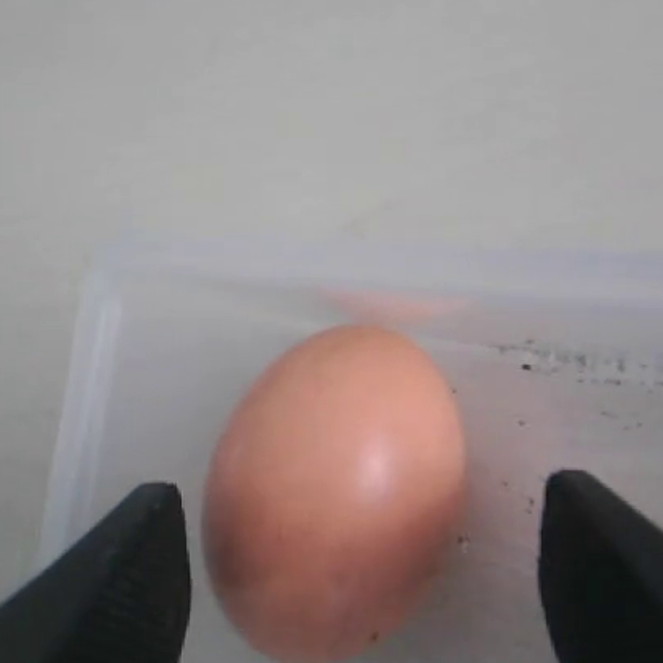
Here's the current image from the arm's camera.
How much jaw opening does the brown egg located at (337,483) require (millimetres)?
40 mm
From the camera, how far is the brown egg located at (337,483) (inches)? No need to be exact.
4 in
